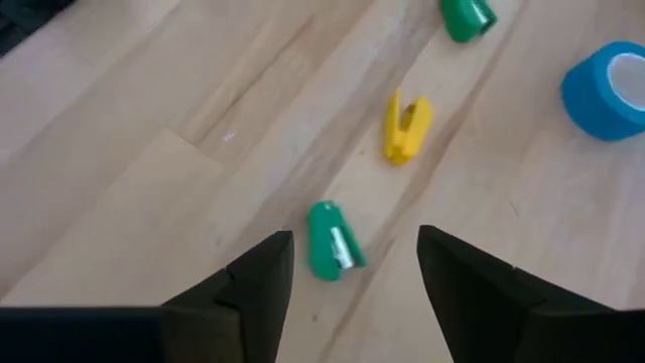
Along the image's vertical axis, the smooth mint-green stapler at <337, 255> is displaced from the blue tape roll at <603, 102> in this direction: down.
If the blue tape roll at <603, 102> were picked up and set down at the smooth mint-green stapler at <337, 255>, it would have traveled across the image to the left.
